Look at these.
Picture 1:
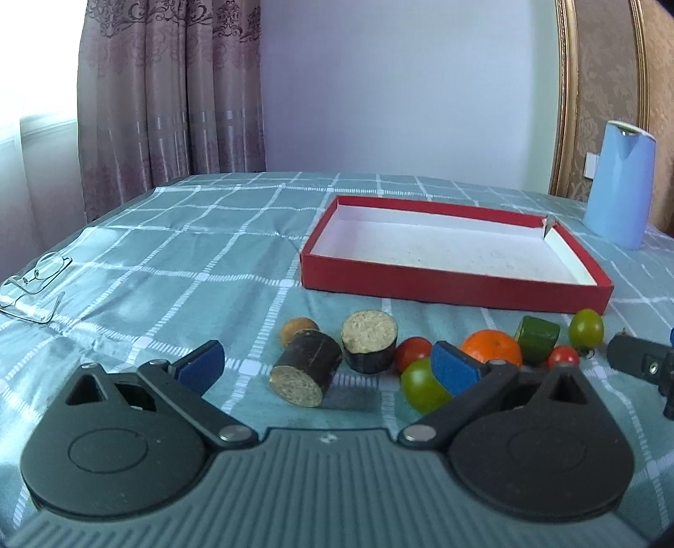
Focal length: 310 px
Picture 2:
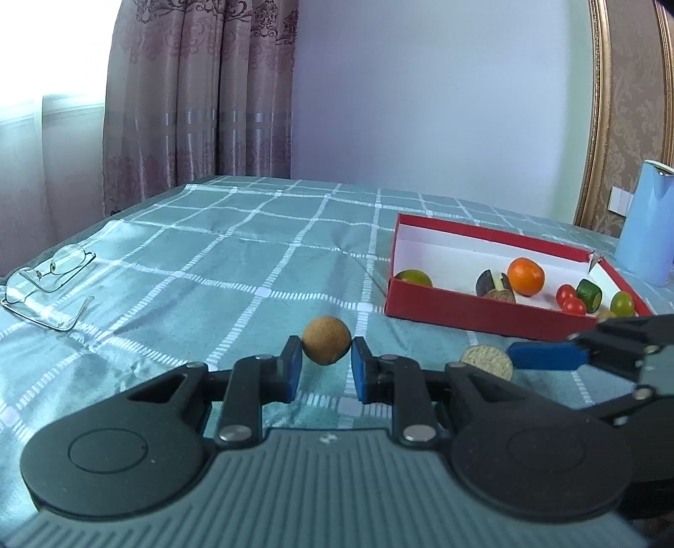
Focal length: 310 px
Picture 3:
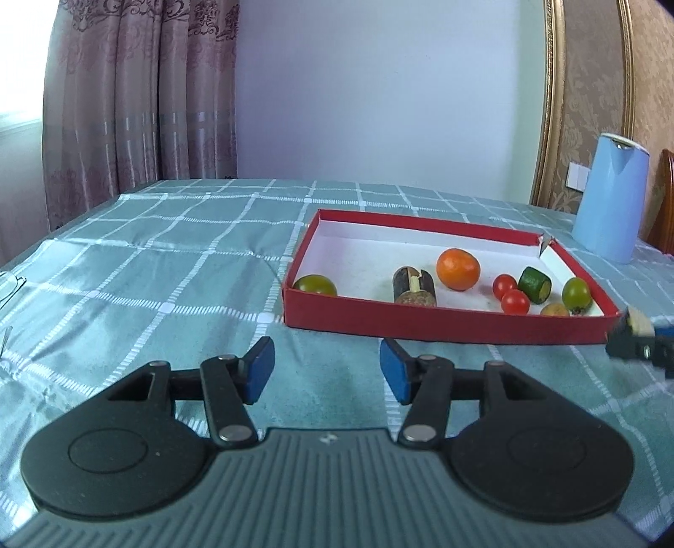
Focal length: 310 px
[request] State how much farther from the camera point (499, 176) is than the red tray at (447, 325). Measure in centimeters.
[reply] about 80.5 cm
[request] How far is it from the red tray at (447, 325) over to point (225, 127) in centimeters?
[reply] about 130.3 cm
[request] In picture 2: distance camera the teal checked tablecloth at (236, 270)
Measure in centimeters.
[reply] about 29.9 cm
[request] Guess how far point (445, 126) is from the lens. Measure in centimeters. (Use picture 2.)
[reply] about 104.5 cm
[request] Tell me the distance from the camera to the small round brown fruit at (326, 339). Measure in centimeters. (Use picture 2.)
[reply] about 14.7 cm
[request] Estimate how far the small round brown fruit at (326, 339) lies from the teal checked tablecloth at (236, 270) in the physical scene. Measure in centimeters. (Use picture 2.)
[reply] about 17.8 cm
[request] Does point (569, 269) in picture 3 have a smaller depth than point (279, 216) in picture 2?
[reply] yes
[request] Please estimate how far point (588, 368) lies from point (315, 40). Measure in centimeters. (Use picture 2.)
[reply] about 141.2 cm
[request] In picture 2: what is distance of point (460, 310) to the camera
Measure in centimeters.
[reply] about 22.8 cm
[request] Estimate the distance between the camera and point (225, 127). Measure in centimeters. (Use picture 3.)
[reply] about 121.2 cm
